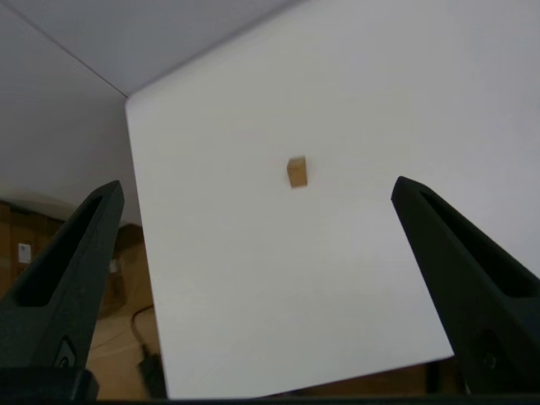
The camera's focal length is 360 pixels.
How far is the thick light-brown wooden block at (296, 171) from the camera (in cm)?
54.0
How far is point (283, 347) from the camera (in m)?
0.50
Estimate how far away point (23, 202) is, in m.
1.14
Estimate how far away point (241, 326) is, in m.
0.53
